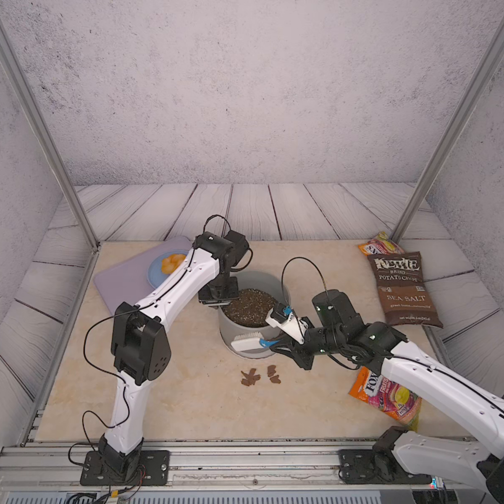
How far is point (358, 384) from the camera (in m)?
0.87
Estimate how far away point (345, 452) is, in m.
0.76
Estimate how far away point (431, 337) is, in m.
1.00
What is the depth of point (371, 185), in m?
1.08
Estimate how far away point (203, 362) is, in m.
0.93
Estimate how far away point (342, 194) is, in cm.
111.2
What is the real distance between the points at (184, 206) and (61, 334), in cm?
59.5
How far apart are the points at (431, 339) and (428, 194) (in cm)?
47.8
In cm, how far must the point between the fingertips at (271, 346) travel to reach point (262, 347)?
2.6
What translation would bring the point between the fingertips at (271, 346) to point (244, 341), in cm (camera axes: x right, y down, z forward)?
-6.1, 0.2, 5.9
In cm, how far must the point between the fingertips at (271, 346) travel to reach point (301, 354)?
10.6
